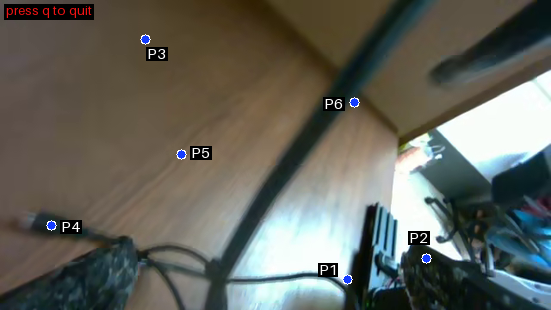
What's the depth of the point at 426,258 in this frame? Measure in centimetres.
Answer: 8.5 cm
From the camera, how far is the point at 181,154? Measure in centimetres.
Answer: 36.9 cm
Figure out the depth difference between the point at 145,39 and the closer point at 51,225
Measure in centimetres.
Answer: 17.2 cm
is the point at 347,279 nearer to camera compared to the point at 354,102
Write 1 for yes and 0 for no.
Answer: 1
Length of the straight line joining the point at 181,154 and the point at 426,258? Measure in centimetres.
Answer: 33.3 cm
